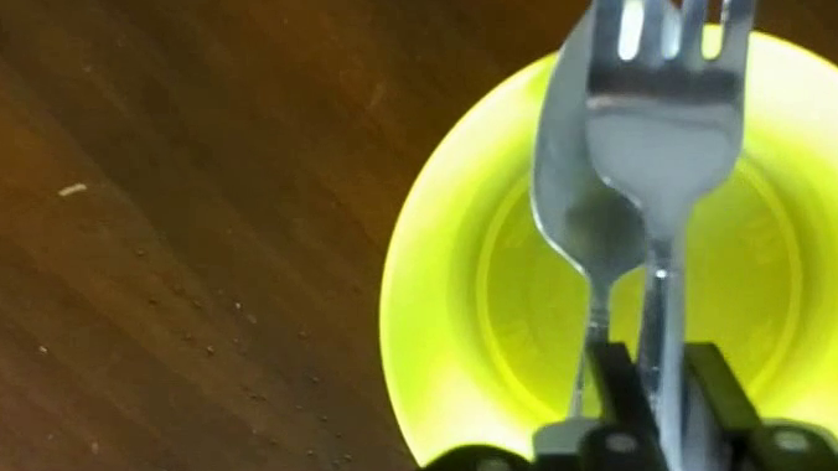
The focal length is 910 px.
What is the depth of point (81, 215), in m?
0.232
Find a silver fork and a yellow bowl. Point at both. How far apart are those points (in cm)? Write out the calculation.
Silver fork: at (665, 103), depth ≈ 16.0 cm
Yellow bowl: at (824, 295), depth ≈ 22.8 cm
Gap in the image plane ≈ 6.3 cm
Depth gap = 22.8 − 16.0 = 6.8 cm
Total distance = √(gap in the image plane² + depth gap²) = √(6.3² + 6.8²) = 9.3 cm
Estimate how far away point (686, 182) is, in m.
0.164
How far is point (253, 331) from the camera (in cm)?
23.8
